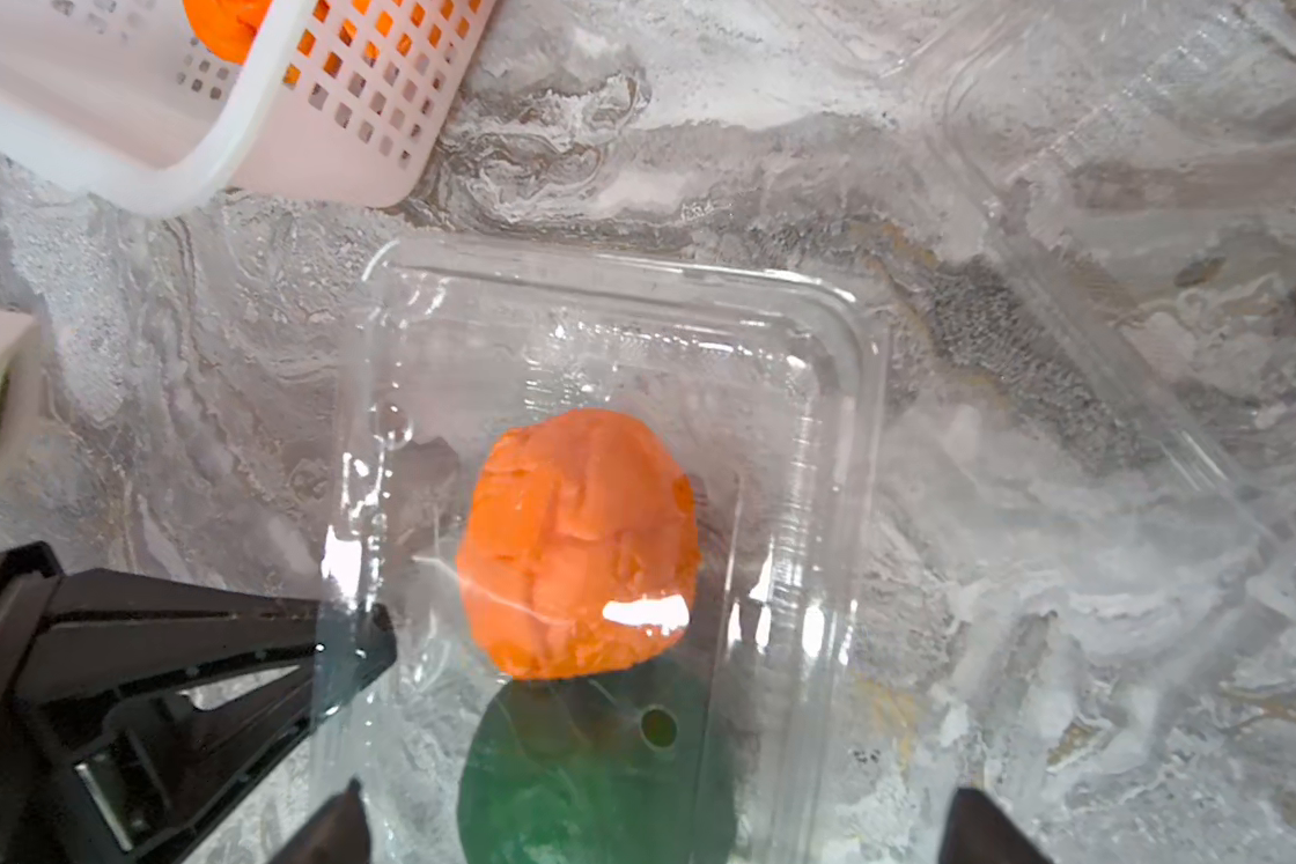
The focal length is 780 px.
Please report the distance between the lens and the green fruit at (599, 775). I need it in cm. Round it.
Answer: About 19cm from the camera.
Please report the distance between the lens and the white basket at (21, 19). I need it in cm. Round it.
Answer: About 36cm from the camera.
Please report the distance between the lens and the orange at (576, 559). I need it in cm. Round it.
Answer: About 19cm from the camera.
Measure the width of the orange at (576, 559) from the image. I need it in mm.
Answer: Just about 61mm.
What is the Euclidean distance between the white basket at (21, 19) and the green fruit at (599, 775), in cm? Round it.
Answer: Just about 41cm.
